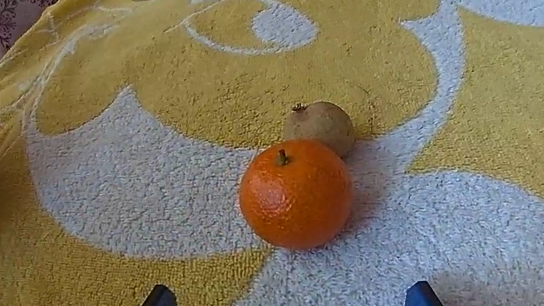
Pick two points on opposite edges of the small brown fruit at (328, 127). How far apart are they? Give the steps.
Real size ≈ 2.9 cm
Endpoints: (287, 115), (355, 135)
Size in the image = sqrt((355 - 287)^2 + (135 - 115)^2) = 71 px
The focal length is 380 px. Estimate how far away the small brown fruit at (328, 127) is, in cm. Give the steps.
Distance from the camera = focal length * real size / size in the image = 380 * 2.9 / 71 = 15.5 cm
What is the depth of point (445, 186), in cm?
14.5
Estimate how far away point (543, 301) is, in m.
0.108
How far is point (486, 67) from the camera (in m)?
0.181
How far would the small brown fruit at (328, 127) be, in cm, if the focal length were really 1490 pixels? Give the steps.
Distance from the camera = focal length * real size / size in the image = 1490 * 2.9 / 71 = 60.9 cm
